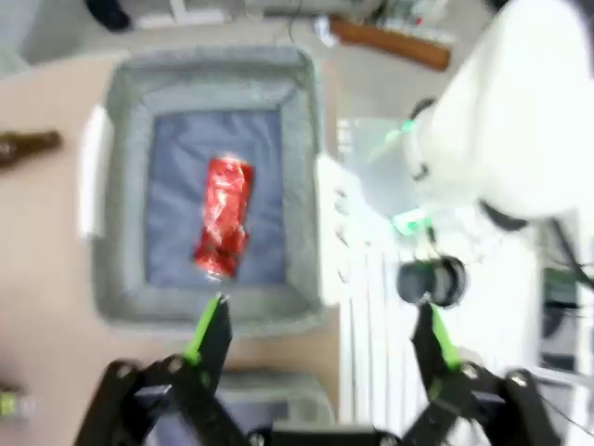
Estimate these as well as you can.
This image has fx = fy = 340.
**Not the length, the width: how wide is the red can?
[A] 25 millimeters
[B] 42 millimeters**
B

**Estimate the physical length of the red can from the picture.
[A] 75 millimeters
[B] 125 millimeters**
B

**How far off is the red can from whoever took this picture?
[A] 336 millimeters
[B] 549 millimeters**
A

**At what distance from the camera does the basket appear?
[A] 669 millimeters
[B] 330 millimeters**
B

